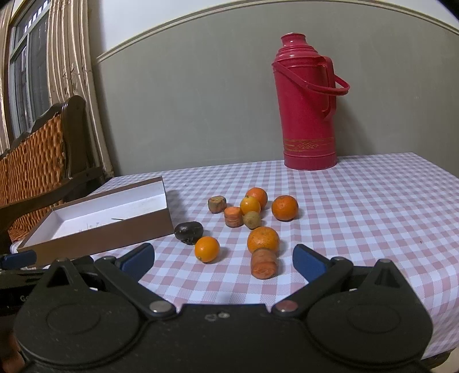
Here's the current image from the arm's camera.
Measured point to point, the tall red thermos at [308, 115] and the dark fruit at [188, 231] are 38.7 cm apart.
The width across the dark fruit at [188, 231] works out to 4.2 cm.
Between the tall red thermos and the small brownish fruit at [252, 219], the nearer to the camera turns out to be the small brownish fruit.
